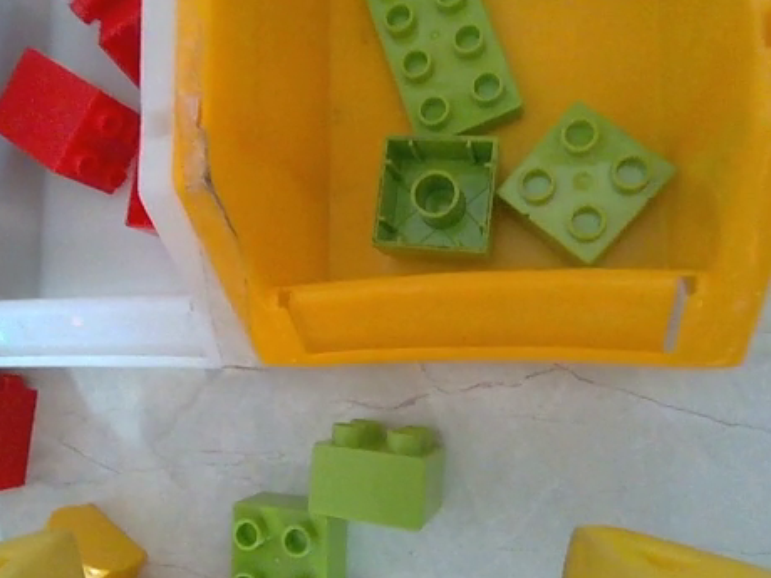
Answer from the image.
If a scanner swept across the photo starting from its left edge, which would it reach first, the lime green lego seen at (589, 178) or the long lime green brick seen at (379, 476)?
The long lime green brick
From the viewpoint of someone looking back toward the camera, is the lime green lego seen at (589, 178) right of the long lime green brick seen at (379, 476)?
No
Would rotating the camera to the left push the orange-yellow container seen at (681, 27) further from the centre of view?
Yes
